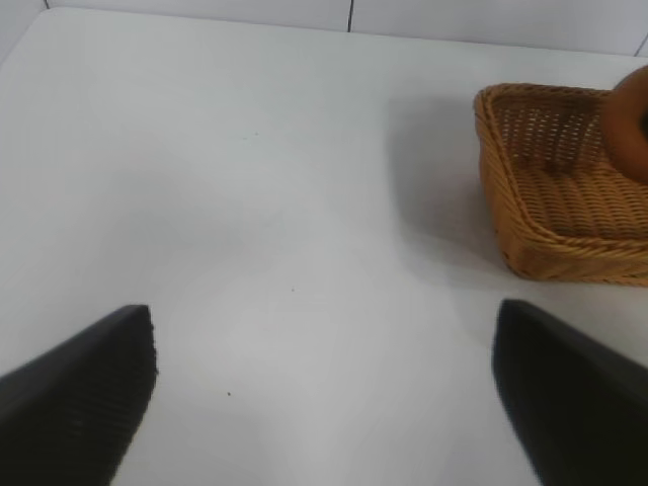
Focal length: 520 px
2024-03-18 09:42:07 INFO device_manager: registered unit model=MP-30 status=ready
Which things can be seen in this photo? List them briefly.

Woven basket, brown-orange rounded object, white surface, dark gripper fingers

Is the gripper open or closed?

Open

Camera-to-basket at column 567, row 191 range (centimeters)?

51.0 cm.

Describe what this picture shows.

Two dark, blurry gripper fingers are held over a mostly empty white surface, with a brown woven basket and a rounded brown-orange object at the right edge.

Checking: how far is the basket at column 567, row 191 from the point at column 624, row 341 (centimeters)?

15.3 cm.

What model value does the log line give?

The log line gives the model as MP-30.

